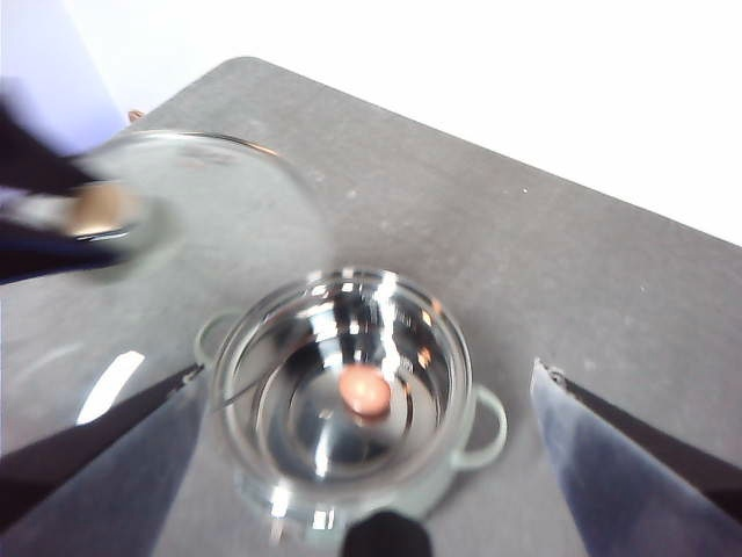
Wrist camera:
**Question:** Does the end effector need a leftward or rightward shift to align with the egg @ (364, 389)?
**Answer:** left

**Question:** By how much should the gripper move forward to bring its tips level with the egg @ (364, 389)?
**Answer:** 33.4 centimeters

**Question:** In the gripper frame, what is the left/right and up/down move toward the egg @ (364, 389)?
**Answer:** left: 1.5 centimeters / down: 22.3 centimeters

